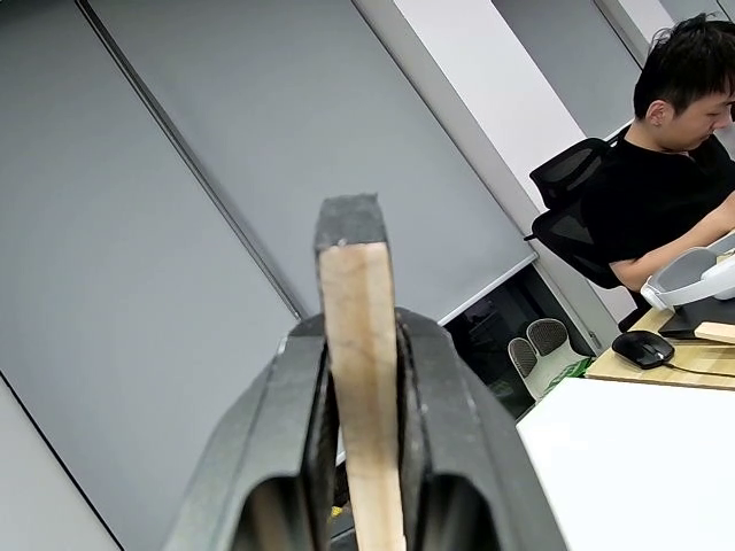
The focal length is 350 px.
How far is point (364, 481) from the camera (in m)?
0.08
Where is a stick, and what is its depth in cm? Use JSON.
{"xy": [353, 257], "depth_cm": 6.4}
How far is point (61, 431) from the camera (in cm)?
127.6
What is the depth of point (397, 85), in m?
1.63
